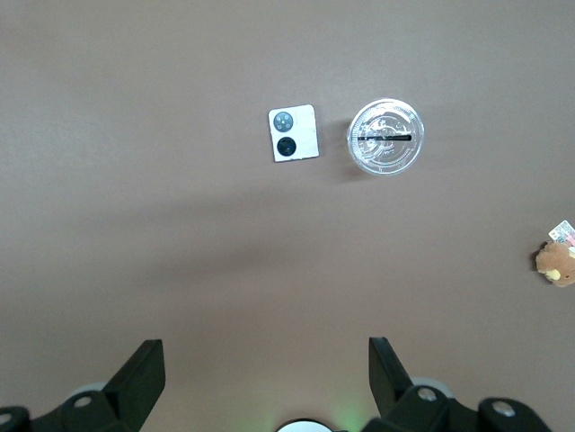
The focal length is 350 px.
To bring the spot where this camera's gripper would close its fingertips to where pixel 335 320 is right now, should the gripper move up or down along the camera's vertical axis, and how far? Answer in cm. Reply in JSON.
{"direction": "down", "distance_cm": 13.4}

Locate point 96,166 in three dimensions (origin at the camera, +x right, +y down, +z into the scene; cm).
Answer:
(-33.6, -8.9, 60.0)

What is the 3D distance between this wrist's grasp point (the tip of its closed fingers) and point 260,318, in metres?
0.509

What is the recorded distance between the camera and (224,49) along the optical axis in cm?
55.7

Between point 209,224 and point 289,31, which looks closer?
point 289,31

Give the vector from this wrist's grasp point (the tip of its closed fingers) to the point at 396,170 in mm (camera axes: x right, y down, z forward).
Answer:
(153, -122, 300)

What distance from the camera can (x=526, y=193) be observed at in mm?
595

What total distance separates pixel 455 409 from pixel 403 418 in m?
0.020

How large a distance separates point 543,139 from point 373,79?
0.993ft

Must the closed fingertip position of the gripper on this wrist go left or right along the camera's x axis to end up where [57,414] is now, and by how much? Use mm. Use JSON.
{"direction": "left", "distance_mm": 56}

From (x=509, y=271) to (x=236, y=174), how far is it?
520 mm

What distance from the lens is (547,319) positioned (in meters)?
0.643

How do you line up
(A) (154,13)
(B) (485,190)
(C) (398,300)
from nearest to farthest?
(A) (154,13) → (B) (485,190) → (C) (398,300)

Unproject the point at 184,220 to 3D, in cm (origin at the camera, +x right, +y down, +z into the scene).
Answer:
(-18.7, 0.6, 61.8)

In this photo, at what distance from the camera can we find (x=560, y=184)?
590mm

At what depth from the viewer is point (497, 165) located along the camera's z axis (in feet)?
1.922

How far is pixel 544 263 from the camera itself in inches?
23.64

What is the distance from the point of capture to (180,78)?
568 mm

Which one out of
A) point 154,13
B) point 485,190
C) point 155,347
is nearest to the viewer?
point 155,347

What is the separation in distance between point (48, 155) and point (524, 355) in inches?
37.22

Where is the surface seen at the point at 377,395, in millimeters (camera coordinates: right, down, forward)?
(34, 69, 133)

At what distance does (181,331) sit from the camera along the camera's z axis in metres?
0.663

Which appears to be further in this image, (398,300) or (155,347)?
(398,300)

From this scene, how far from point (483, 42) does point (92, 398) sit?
0.664 metres

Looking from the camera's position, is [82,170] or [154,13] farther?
[82,170]

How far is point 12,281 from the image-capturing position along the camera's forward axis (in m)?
0.648

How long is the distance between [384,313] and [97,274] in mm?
540
